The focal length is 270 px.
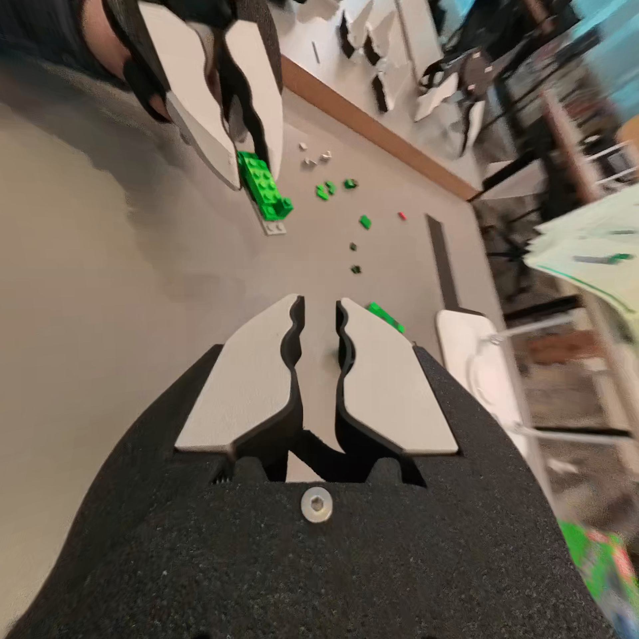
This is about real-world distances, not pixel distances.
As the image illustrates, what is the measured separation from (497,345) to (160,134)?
563 millimetres

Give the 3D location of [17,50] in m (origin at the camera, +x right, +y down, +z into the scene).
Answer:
(-0.226, -0.201, 0.200)

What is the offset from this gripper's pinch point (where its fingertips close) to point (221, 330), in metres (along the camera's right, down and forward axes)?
(-0.084, 0.019, 0.086)

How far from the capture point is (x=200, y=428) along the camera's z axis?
2.62 inches

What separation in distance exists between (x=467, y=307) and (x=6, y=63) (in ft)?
1.907

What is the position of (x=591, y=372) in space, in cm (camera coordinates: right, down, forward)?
(277.7, 54.5, 273.6)

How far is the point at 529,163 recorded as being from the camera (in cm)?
181.8

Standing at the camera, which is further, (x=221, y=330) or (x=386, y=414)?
(x=221, y=330)

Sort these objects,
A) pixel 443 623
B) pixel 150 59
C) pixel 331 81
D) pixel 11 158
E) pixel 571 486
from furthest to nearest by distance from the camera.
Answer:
pixel 571 486, pixel 331 81, pixel 11 158, pixel 150 59, pixel 443 623

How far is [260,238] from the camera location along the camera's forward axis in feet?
0.910

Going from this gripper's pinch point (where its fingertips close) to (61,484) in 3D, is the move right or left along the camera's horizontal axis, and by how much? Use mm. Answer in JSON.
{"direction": "left", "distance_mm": 150}

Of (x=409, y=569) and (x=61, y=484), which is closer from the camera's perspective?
(x=409, y=569)

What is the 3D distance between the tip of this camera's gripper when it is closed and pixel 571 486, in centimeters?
271.7

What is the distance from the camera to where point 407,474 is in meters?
0.062

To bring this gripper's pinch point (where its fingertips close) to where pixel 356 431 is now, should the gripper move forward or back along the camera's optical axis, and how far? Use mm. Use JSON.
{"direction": "back", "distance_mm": 75}

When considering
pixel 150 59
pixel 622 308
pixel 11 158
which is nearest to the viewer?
pixel 150 59

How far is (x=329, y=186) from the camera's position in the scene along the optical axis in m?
0.355

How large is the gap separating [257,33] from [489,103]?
5.246 meters

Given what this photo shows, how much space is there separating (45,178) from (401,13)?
866 millimetres

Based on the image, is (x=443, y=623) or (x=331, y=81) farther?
(x=331, y=81)

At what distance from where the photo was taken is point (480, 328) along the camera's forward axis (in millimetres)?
459

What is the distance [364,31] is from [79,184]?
1.517ft

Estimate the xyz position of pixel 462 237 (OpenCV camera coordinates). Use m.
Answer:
(0.283, -0.162, 0.532)

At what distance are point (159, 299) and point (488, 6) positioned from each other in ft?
12.032

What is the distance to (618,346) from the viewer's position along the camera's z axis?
10.71 inches

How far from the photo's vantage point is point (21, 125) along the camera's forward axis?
0.193m

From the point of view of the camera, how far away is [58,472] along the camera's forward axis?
15.6 centimetres
